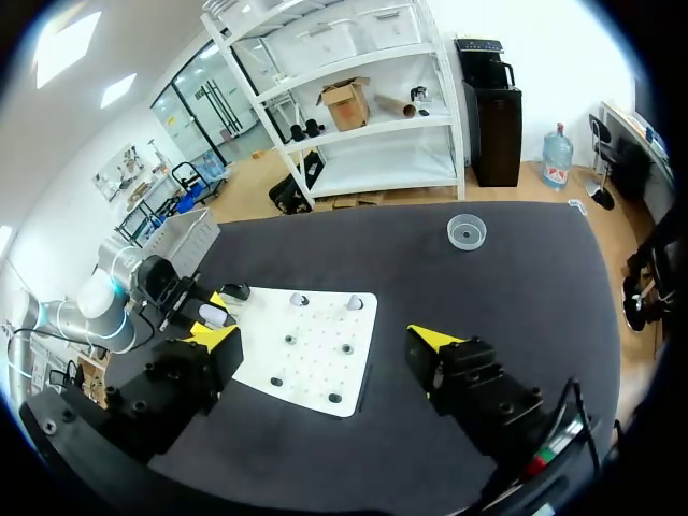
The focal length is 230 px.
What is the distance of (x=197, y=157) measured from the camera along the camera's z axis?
12.374ft

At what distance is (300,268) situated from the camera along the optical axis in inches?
14.96

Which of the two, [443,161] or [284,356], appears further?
[443,161]

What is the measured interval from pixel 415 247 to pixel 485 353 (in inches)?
10.55

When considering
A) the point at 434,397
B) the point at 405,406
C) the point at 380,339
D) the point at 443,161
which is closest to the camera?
the point at 434,397

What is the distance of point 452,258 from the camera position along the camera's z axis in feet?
0.932

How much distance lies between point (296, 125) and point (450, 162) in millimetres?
1083

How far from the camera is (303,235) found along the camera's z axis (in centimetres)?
43.2

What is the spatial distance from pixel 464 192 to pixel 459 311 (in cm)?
143.0

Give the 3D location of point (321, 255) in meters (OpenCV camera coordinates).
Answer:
(-0.015, 0.007, 0.381)

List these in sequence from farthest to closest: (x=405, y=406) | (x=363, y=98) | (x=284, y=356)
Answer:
(x=363, y=98) > (x=284, y=356) > (x=405, y=406)

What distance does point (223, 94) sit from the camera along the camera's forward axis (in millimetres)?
2712

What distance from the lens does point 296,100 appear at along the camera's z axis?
151.2 centimetres

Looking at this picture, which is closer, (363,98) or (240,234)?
(240,234)

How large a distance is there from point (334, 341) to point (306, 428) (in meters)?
0.118

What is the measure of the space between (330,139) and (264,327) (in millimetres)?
1232

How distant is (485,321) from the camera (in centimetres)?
21.1

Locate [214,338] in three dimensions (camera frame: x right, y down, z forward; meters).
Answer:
(-0.052, 0.039, 0.087)

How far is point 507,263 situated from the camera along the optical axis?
0.240 meters

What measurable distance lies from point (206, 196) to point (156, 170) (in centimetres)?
166.2

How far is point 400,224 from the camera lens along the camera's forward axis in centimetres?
36.0

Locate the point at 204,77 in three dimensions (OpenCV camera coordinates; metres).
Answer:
(-2.043, -2.809, 2.445)

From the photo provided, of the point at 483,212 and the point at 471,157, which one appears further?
the point at 471,157
